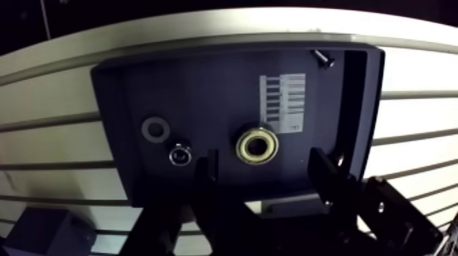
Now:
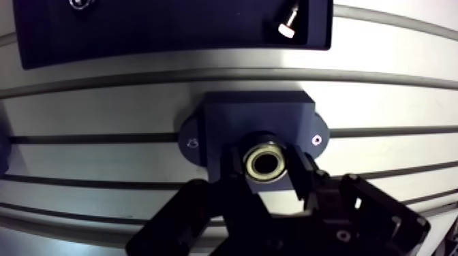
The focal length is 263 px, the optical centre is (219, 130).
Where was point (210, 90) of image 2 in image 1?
[273, 202]
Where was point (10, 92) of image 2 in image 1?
[95, 199]
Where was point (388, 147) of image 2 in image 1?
hidden
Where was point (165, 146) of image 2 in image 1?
hidden
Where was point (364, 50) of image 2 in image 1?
[380, 163]
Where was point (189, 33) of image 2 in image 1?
[264, 175]
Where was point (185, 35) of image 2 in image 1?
[261, 176]
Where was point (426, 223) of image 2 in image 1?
on the gripper
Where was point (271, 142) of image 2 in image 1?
hidden
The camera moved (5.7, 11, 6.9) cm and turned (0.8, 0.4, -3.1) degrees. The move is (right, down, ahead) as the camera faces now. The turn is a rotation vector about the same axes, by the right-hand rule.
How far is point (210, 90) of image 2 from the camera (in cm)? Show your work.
Match in image 1: (273, 202)
Lens distortion: small
With the camera's turn undone = (273, 202) rotated by (-0.8, -0.4, 3.1) degrees = (267, 209)
Disparity in y = 209 - 90 = 119 px
Pixels from centre = 209 - 130 = 79 px
Depth = (focal length × move down - pixels from centre × move ahead) / disparity = (263 × 11 - 79 × 6.9) / 119 = (2893 - 545.1) / 119 = 2347.9 / 119 = 19.7 cm
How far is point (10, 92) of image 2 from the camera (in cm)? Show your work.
Match in image 1: (95, 199)
Lens distortion: too large to triangulate
Depth ≈ 19.1 cm
